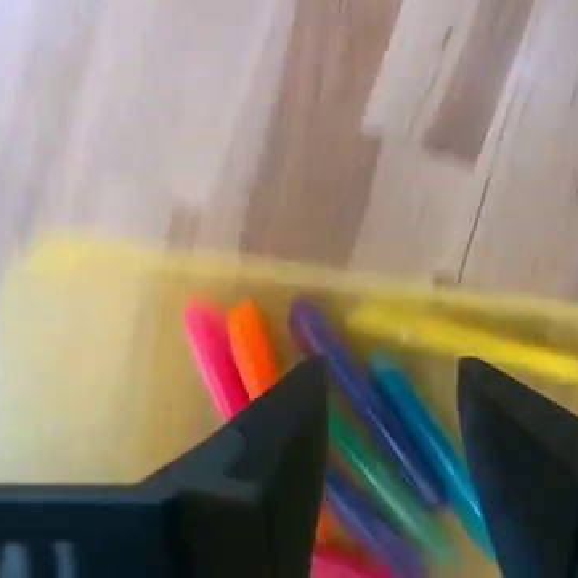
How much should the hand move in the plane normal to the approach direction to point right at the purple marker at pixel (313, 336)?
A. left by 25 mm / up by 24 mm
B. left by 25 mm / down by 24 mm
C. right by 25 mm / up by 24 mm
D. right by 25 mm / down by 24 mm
B.
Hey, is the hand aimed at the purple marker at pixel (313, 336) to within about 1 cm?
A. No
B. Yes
A.
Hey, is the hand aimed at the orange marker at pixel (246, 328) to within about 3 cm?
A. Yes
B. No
B.
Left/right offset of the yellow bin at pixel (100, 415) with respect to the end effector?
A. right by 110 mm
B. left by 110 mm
B.
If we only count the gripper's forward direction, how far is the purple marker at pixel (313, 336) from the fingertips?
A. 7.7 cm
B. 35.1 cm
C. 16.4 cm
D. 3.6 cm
A.
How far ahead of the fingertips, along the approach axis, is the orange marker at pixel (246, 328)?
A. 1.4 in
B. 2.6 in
B.
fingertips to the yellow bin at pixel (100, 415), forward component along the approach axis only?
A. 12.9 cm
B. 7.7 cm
B.
